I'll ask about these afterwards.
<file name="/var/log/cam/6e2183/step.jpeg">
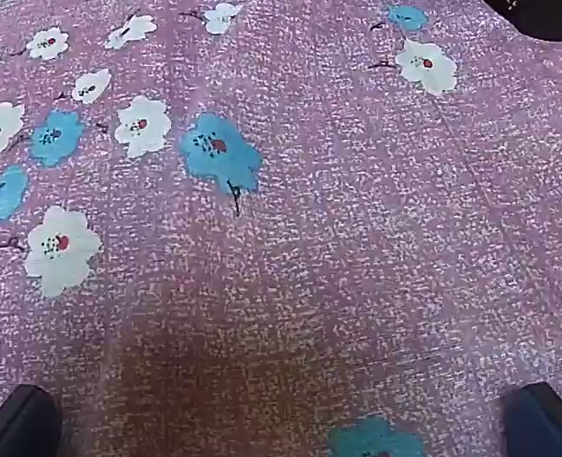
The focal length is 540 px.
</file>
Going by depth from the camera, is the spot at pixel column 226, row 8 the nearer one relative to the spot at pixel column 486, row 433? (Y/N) N
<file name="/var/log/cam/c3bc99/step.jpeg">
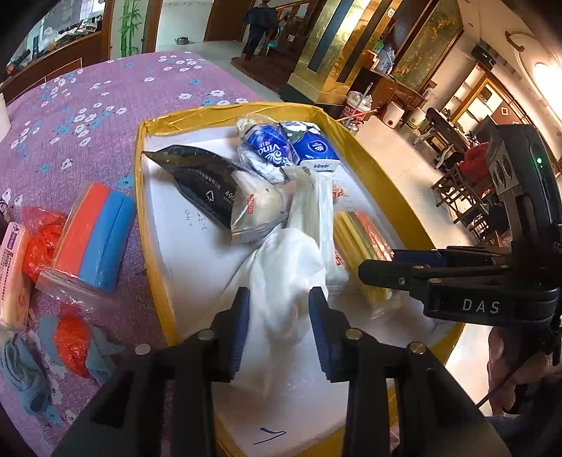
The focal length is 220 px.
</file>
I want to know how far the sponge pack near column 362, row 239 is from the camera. around 170 mm
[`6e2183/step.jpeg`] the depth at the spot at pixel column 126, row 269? around 131 mm
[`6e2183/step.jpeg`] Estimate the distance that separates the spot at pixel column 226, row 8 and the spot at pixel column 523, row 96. around 116 mm
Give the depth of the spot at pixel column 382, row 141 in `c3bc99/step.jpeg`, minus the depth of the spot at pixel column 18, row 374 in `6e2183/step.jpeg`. 2219 mm
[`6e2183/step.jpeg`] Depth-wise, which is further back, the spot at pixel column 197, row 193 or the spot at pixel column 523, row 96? the spot at pixel column 523, row 96
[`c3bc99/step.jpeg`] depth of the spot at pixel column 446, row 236 around 1795 mm
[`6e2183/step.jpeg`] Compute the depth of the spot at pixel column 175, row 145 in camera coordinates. around 154 mm
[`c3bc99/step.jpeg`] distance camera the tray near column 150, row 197 around 167 mm
